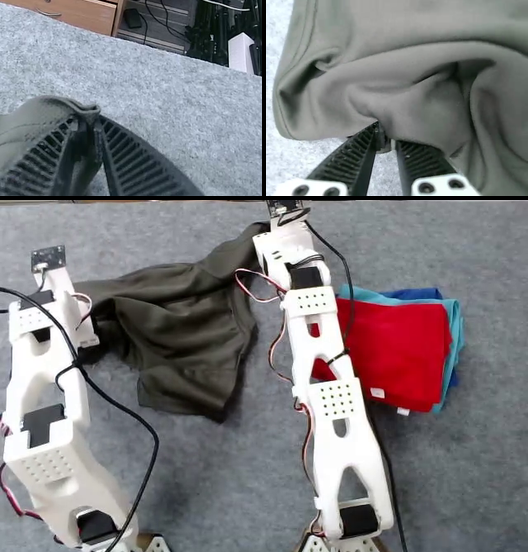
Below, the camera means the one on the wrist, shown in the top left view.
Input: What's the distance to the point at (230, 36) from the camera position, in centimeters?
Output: 112.8 cm
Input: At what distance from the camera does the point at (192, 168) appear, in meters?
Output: 0.208 m
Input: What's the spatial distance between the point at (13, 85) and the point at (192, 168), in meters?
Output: 0.141 m
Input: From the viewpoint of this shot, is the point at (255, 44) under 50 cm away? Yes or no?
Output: no
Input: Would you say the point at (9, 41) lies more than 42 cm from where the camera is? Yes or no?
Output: no
